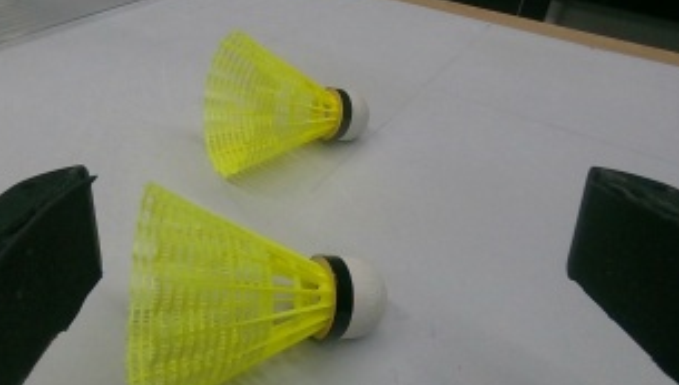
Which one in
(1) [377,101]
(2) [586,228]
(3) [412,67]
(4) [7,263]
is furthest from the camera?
(3) [412,67]

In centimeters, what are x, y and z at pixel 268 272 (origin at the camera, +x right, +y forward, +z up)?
(-2.0, 13.4, -2.2)

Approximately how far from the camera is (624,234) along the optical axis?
0.270 feet

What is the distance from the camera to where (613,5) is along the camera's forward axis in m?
1.476

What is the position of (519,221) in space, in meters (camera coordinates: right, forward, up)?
(0.079, 0.223, -0.012)

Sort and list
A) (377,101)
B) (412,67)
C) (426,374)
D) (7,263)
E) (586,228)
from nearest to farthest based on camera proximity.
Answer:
(7,263) → (586,228) → (426,374) → (377,101) → (412,67)

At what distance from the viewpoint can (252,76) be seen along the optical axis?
211 mm

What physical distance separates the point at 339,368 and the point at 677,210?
10.8cm

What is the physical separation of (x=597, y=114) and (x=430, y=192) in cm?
14.9

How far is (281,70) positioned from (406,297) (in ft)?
0.365

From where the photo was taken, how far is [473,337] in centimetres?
17.2

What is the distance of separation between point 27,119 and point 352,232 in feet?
0.609

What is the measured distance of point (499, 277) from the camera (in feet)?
0.641

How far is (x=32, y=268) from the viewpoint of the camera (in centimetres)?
6.4

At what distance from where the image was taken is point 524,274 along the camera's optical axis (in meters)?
0.198

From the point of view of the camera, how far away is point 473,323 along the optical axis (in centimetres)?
17.6

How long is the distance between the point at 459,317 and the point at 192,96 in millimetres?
192

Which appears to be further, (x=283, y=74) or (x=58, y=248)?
(x=283, y=74)

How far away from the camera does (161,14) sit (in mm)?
376

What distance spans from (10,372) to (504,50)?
0.384m

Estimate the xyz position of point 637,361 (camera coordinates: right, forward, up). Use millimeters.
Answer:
(98, 173, -56)

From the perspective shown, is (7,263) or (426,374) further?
(426,374)

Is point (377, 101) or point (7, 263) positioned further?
point (377, 101)
